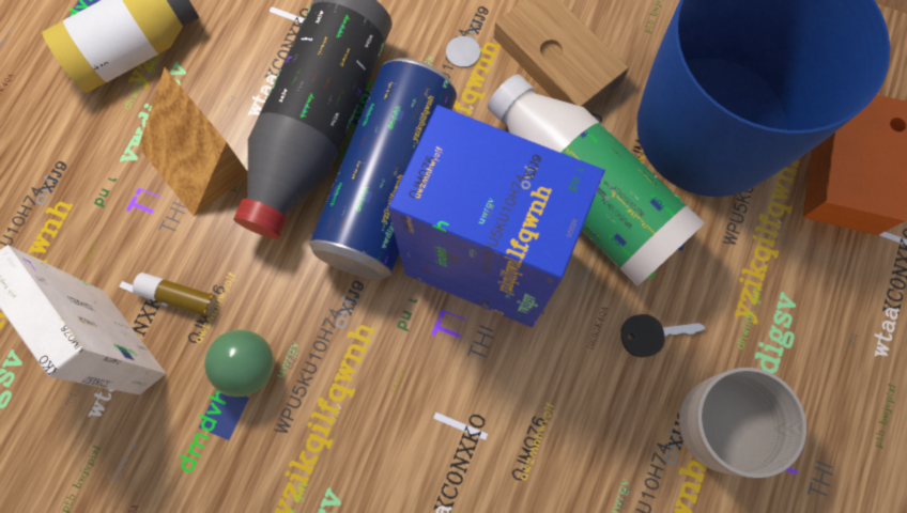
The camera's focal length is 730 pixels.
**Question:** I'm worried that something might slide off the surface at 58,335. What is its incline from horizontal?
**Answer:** 0 degrees

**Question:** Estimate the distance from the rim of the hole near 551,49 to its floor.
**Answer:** 0.5 cm

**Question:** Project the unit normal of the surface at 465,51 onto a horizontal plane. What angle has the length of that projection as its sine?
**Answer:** 0 degrees

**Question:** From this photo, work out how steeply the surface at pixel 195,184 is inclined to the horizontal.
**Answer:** 49 degrees

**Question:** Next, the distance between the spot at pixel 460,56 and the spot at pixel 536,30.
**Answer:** 5.5 cm

